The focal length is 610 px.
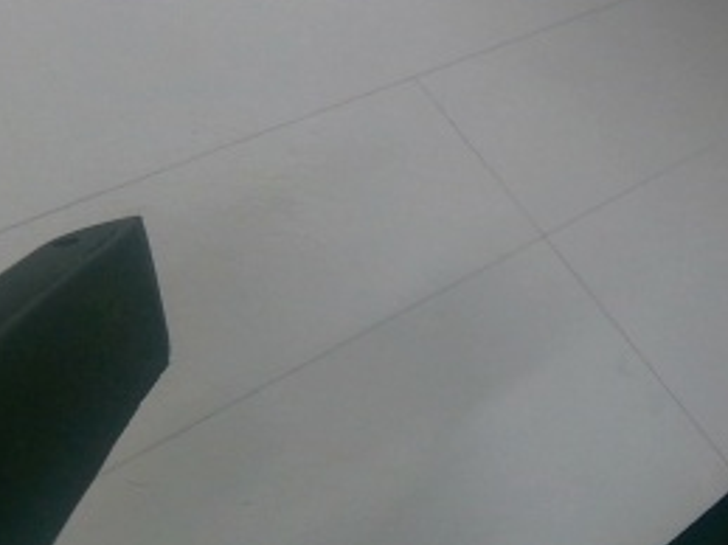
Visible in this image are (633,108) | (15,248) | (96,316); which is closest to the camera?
(96,316)

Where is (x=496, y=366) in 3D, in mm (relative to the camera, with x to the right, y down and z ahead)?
(45, 32, 203)

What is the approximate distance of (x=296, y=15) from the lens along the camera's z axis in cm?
28.1

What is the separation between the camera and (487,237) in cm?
22.9

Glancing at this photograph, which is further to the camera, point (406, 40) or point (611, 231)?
point (406, 40)

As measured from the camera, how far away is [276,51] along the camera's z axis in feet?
0.88

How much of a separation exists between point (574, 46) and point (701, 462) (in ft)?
0.64

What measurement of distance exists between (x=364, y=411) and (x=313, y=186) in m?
0.09

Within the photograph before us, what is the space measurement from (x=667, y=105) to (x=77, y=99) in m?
0.25

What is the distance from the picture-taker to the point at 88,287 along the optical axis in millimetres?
75

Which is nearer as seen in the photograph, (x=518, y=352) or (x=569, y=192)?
(x=518, y=352)

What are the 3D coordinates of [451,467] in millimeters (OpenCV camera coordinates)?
(27, 61, 186)

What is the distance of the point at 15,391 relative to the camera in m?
0.06

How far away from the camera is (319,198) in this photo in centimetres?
23.3

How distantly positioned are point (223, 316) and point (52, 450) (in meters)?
0.14

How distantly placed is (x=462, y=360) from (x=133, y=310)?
0.454 ft

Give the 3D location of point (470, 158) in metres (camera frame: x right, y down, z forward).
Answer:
(0.044, -0.046, 0.247)

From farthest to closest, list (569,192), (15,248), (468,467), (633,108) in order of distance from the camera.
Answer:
(633,108), (569,192), (15,248), (468,467)

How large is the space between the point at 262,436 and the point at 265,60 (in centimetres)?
16.0

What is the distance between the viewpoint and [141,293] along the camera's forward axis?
86mm

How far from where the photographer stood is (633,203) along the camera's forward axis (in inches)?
9.46

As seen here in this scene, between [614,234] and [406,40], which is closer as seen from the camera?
[614,234]

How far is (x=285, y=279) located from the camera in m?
0.22
